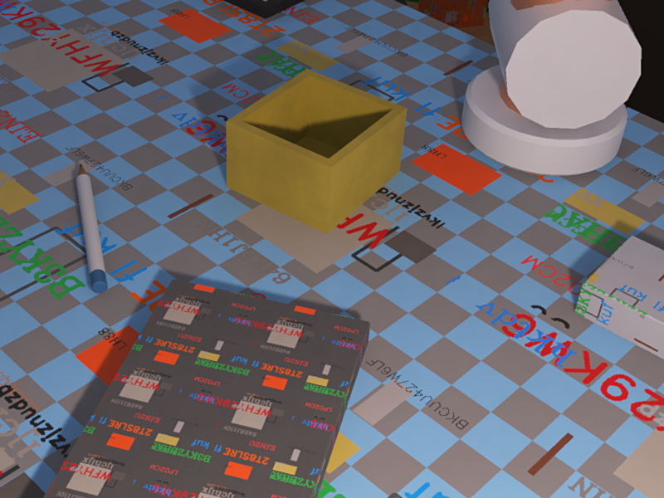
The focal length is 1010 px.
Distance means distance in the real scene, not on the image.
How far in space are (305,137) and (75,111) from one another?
197 millimetres

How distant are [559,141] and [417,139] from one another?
121 mm

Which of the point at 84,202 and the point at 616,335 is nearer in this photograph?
the point at 616,335

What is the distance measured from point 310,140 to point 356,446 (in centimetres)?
32.2

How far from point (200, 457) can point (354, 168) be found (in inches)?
10.61

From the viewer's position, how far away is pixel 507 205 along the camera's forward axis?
79.1 cm

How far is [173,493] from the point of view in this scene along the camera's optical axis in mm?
539

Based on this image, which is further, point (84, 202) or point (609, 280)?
point (84, 202)

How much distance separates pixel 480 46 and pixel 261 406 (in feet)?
1.75

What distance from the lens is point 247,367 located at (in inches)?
24.19

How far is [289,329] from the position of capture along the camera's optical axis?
2.106 ft

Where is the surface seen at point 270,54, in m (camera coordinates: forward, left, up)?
(0.957, 0.058, 0.184)

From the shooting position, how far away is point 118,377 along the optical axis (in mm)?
602

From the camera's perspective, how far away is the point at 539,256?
0.74 m

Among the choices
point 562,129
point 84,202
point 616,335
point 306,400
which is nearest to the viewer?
point 306,400

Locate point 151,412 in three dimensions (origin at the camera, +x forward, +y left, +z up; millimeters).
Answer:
(582, 104, -94)

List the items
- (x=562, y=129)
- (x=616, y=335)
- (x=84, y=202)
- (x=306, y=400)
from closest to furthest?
(x=306, y=400)
(x=616, y=335)
(x=84, y=202)
(x=562, y=129)

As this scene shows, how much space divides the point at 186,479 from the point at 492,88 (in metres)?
0.46

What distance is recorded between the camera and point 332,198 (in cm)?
73.3

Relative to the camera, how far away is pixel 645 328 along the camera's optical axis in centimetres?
66.4

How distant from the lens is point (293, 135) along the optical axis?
82.7 centimetres

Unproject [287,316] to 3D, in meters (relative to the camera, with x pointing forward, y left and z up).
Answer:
(0.651, 0.029, -0.043)
